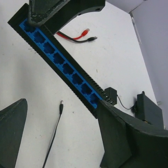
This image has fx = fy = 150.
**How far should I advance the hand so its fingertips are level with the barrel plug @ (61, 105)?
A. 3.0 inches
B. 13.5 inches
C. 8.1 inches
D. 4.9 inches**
D

